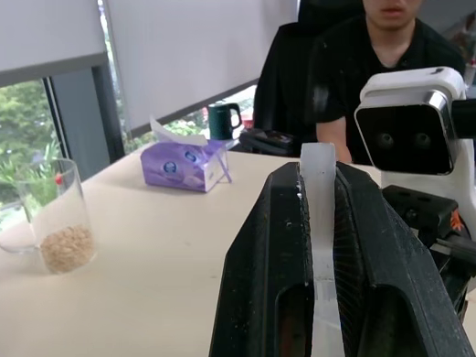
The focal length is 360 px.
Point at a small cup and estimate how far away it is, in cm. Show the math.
Location: (47, 187)
Edges: (25, 168), (49, 270)
Apparent size = √((49 - 25)² + (270 - 168)²) = 105 px
Physical size ≈ 12.2 cm
Depth = focal length · physical size / apparent size = 360 · 12.2 / 105 = 41.8 cm
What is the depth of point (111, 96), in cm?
94.5
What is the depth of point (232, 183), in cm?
61.6
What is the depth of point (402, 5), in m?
0.857
